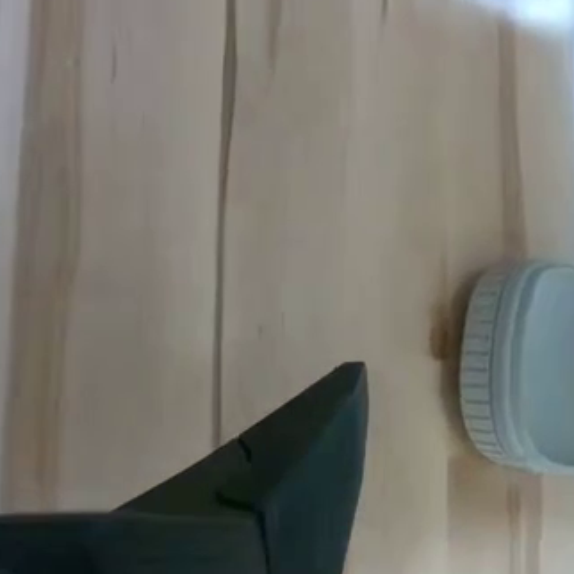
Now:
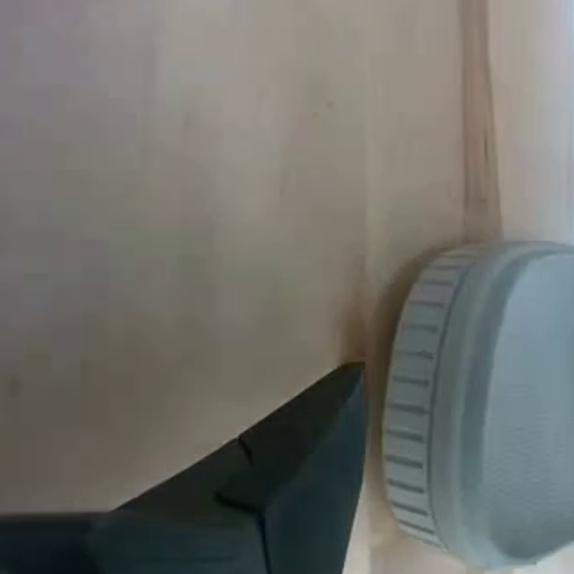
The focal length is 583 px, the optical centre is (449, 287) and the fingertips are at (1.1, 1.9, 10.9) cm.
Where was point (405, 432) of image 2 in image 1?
[475, 391]
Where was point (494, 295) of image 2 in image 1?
[523, 297]
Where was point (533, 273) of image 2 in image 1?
[547, 281]
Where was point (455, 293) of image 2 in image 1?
[499, 298]
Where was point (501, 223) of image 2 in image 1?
[527, 252]
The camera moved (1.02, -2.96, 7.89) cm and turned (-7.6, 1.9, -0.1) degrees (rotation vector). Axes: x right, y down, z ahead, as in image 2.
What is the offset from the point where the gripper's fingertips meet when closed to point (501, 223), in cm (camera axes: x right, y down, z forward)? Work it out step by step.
Match in image 1: (527, 252)
Lens distortion: small
Without the rotation = (527, 252) rotated by (7.6, -1.9, 0.1) degrees = (509, 174)
Parallax in y = 174 − 223 = -49 px
Pixels from centre = 174 − 287 = -113 px
Depth = (focal length × move down − pixels from centre × move ahead) / parallax = (583 × (-2.96) − (-113) × 7.89) / (-49) = (-1725.68 − (-891.57)) / (-49) = -834.11 / (-49) = 17.0 cm
Right of the camera = (x − centre x) × depth / focal length = (501 − 449) × 17.0 / 583 = 1.5 cm
Down from the camera = (y − centre y) × depth / focal length = (223 − 287) × 17.0 / 583 = -1.9 cm
Offset = (right, down, depth) − fingertips = (1.5, -1.9, 17.0) − (1.1, 1.9, 10.9) = (0.4, -3.8, 6.1) cm
Is that point where the fingertips would close? no
